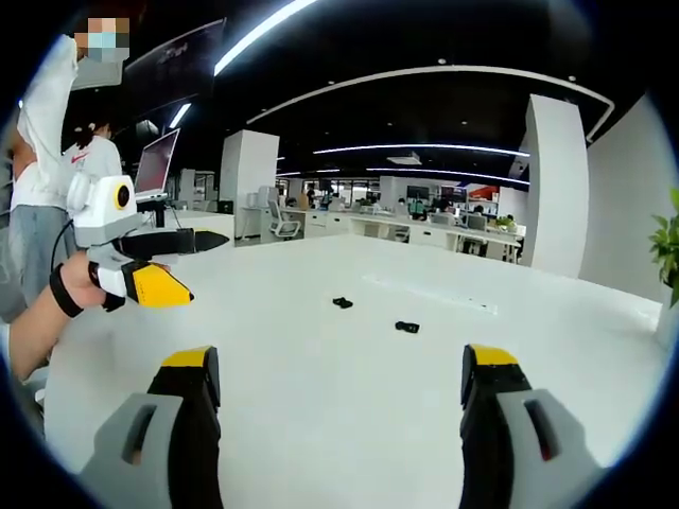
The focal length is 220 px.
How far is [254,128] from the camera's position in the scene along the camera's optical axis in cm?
422.6

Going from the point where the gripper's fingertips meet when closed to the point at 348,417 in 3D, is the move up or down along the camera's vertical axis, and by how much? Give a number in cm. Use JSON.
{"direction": "down", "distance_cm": 7.4}

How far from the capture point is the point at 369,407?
14.9cm

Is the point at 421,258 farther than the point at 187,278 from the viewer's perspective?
Yes

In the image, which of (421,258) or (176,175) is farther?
(176,175)

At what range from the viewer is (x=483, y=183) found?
4.47m

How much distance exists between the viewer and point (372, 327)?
0.28 metres

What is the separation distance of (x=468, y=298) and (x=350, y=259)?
1.129 ft

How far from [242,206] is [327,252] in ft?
14.45

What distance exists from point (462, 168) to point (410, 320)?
18.398 ft

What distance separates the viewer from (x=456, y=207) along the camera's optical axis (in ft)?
13.38

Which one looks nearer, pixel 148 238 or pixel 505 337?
pixel 148 238

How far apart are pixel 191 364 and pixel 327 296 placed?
11.87 inches

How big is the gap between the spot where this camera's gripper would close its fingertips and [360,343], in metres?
0.13

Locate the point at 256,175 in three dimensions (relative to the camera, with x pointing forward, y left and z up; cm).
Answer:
(455.5, 185.9, 170.2)

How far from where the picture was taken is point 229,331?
0.783 ft

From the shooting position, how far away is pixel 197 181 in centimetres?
463.0

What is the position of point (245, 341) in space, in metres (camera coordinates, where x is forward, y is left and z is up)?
(0.225, 0.107, -0.104)

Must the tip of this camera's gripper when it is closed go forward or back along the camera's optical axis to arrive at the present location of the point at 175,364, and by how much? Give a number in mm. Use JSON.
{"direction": "back", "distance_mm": 56}

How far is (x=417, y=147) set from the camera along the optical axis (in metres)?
4.35

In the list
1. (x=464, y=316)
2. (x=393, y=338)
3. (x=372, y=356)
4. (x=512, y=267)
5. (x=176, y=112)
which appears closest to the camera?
(x=372, y=356)

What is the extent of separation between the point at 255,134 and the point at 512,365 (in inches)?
213.02

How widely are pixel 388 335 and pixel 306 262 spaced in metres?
0.35

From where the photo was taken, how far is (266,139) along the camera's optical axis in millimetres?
4519

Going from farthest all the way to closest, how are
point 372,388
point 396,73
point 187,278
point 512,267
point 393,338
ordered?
point 396,73
point 512,267
point 187,278
point 393,338
point 372,388

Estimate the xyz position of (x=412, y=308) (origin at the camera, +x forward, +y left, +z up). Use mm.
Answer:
(342, -119, -92)

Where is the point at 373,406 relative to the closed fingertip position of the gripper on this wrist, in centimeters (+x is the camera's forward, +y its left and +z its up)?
(2.3, -1.7, -7.3)
